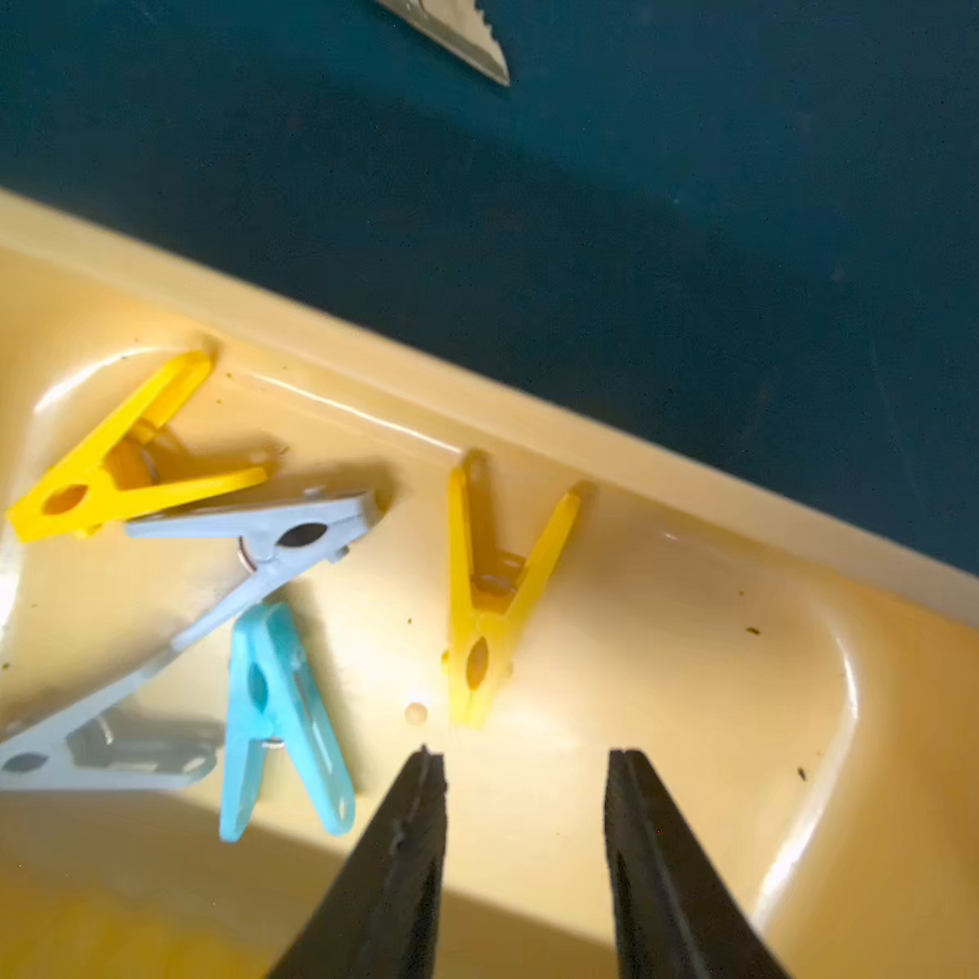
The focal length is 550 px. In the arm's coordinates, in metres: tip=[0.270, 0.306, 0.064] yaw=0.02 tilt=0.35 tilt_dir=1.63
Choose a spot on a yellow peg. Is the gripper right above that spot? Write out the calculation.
Yellow peg: at (486, 627)
Spot straight below the gripper: (520, 676)
Error right in the picture ≈ -0.008 m
Error up in the picture ≈ 0.015 m
Picture right, in the arm's axes = (cos(yaw), sin(yaw)) = (cos(0.02), sin(0.02)) = (1.000, 0.020)
Picture up, in the arm's axes = (-sin(yaw), cos(yaw)) = (-0.020, 1.000)
Move = error right · picture right + error up · picture up = -0.008 · (1.000, 0.020) + 0.015 · (-0.020, 1.000) = (-0.008, 0.015) m
Goal = tip + move = (0.270, 0.306) + (-0.008, 0.015) = (0.262, 0.321) m
Distance to move = √((-0.008)² + 0.015²) = 0.017 m
Lined up (within 0.02 m)? 0.017 < 0.02, so yes
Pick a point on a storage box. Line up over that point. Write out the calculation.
Storage box: at (942, 805)
Spot straight below the gripper: (520, 676)
Error right in the picture ≈ 0.095 m
Error up in the picture ≈ -0.018 m
Picture right, in the arm's axes = (cos(yaw), sin(yaw)) = (cos(0.02), sin(0.02)) = (1.000, 0.020)
Picture up, in the arm's axes = (-sin(yaw), cos(yaw)) = (-0.020, 1.000)
Move = error right · picture right + error up · picture up = 0.095 · (1.000, 0.020) + (-0.018) · (-0.020, 1.000) = (0.095, -0.016) m
Goal = tip + move = (0.270, 0.306) + (0.095, -0.016) = (0.365, 0.290) m
Distance to move = √(0.095² + (-0.016)²) = 0.096 m
Already lined up (within 0.02 m)? 0.096 ≥ 0.02, so no
